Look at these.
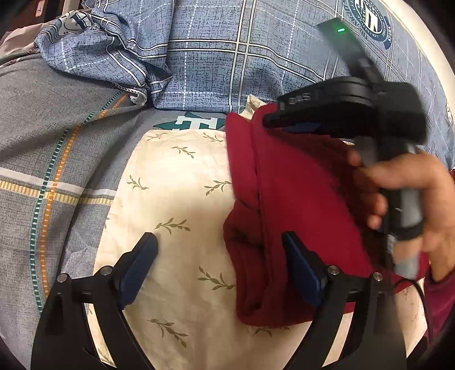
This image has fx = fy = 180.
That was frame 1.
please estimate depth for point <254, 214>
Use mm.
117 mm
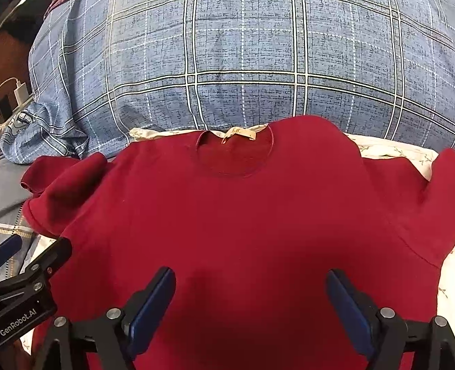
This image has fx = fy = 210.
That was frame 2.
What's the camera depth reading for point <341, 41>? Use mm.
216 mm
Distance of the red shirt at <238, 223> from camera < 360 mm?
Yep
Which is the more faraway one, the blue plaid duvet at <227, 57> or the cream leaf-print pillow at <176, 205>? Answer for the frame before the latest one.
The blue plaid duvet
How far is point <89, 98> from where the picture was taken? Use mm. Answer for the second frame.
311 mm
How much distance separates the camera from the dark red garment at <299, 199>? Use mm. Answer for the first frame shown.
122 mm
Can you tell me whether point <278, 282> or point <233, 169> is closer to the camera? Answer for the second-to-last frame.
Point <278, 282>
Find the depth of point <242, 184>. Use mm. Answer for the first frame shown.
134 mm
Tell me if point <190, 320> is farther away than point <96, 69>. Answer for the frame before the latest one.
Nope
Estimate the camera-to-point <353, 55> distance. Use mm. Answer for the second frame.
218 mm
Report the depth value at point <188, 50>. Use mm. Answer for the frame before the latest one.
194 mm
